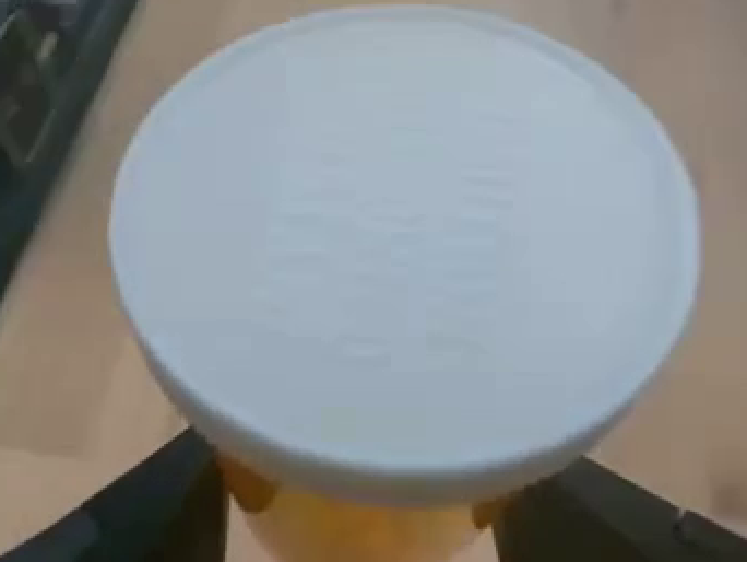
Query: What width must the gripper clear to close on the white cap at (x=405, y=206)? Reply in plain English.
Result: From the image, the width of the white cap at (x=405, y=206) is estimated at 4.3 centimetres.
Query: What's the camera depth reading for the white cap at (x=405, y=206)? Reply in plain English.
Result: The white cap at (x=405, y=206) appears at a camera distance of 5.4 centimetres.
